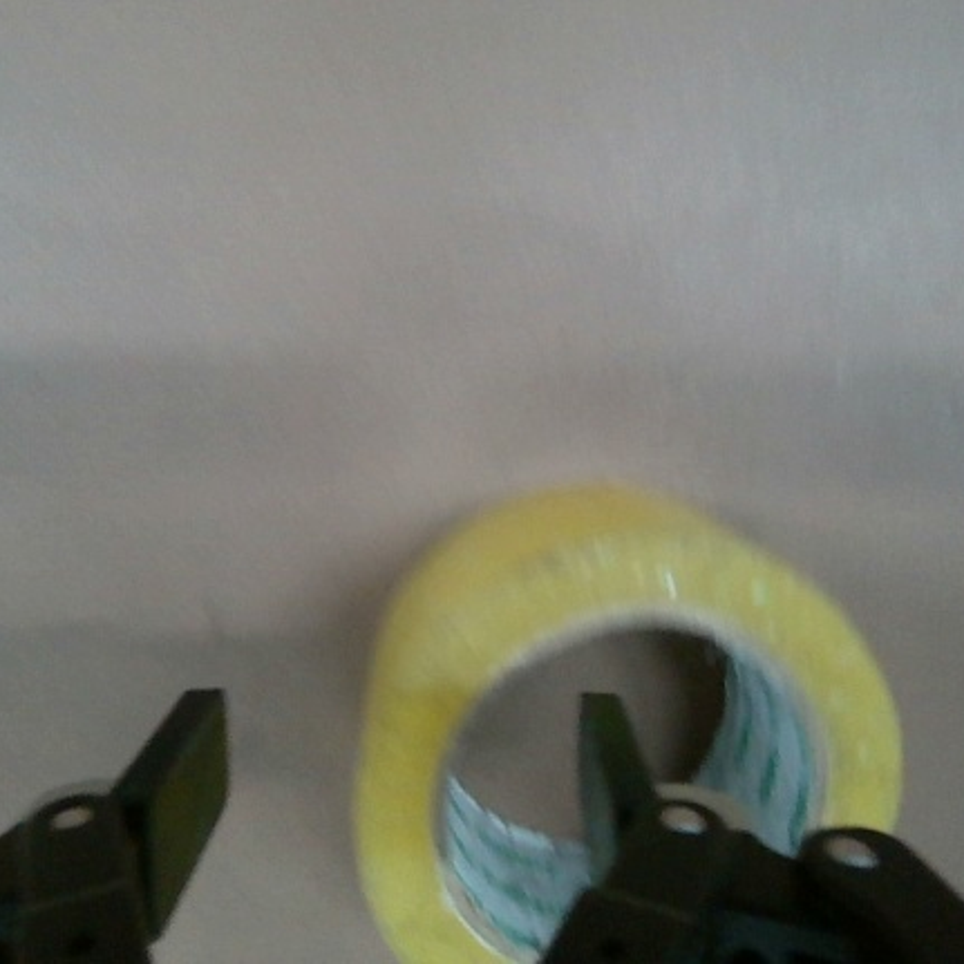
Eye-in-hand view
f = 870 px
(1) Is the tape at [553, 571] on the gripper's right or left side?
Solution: right
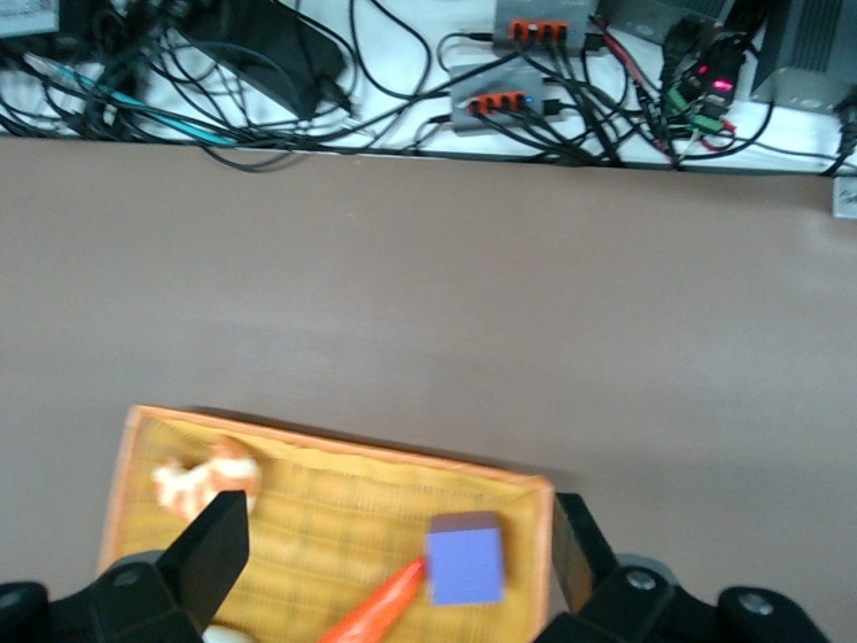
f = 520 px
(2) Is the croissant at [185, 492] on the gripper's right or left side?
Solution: left
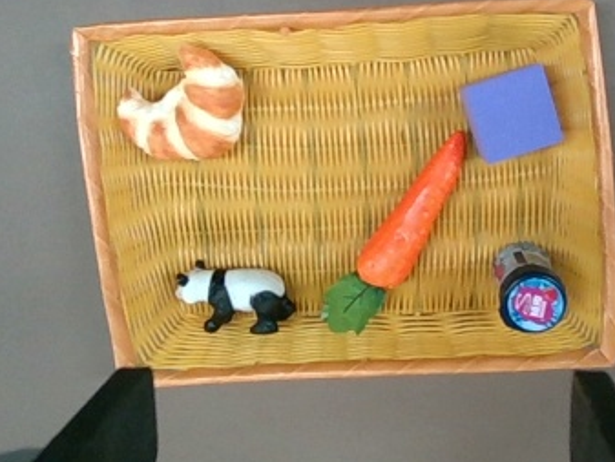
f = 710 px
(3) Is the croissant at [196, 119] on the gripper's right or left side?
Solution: left
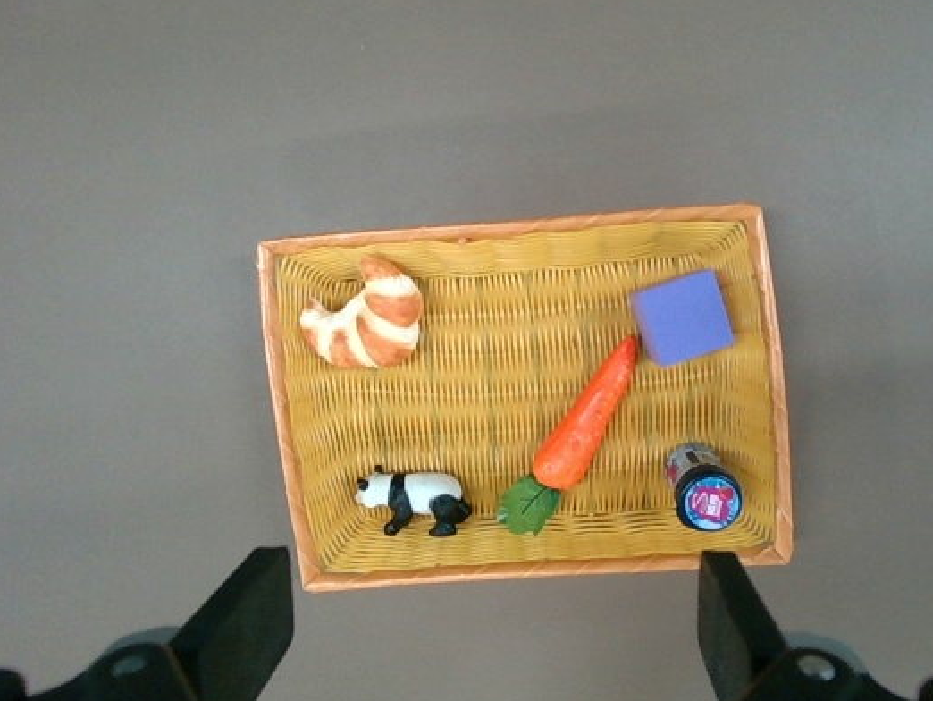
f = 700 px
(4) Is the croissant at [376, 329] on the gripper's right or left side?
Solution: left
